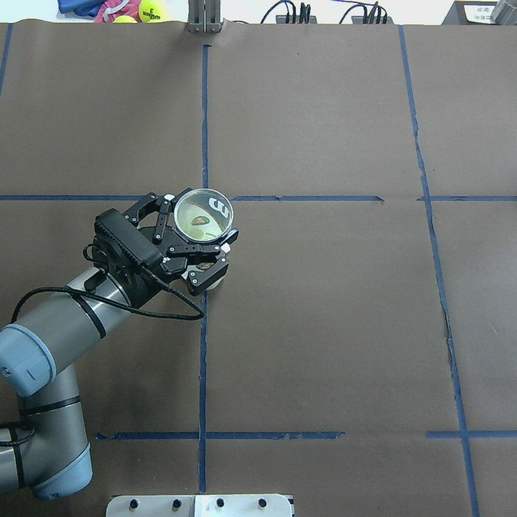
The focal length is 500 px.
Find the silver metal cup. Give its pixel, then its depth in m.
(506, 12), 1.075 m
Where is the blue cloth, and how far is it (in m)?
(91, 7), 1.168 m
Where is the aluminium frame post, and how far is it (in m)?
(204, 17), 0.994 m
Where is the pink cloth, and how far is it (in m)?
(132, 9), 1.146 m
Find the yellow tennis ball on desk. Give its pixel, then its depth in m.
(150, 11), 1.123 m
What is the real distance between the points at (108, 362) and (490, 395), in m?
0.602
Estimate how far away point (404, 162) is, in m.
0.930
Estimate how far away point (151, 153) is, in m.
0.932
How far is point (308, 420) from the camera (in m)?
0.765
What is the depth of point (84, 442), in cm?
63.1
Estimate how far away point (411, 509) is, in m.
0.723
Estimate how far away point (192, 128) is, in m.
0.947
